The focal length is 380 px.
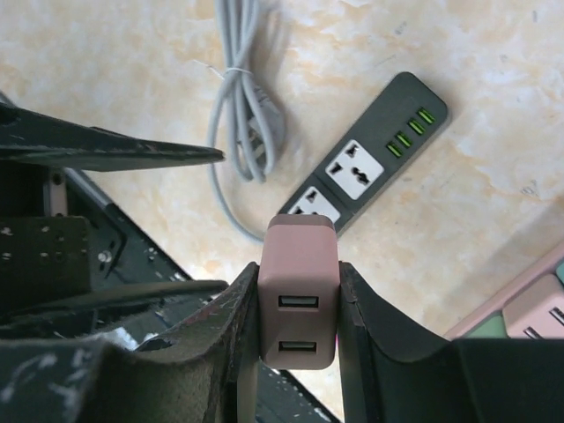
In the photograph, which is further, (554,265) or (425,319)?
(425,319)

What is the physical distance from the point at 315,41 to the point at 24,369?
0.330 m

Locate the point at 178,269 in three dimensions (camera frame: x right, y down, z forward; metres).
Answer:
(-0.113, 0.064, 0.430)

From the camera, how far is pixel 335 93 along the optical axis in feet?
1.042

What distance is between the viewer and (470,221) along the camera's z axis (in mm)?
280

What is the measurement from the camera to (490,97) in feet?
0.861

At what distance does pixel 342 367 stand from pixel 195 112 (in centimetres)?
33.1

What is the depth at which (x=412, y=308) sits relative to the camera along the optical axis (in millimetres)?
309

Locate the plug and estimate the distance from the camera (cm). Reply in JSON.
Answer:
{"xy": [297, 300], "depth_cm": 12.1}

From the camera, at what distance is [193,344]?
7.2 centimetres

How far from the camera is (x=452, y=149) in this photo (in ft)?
0.916

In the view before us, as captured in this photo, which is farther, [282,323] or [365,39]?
[365,39]

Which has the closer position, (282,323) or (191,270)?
(282,323)

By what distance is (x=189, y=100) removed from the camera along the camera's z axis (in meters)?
0.390

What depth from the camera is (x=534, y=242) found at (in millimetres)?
260

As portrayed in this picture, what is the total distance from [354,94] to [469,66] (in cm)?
8.8

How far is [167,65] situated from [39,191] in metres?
0.245

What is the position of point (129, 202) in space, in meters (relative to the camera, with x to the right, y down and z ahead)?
(-0.173, -0.010, 0.450)
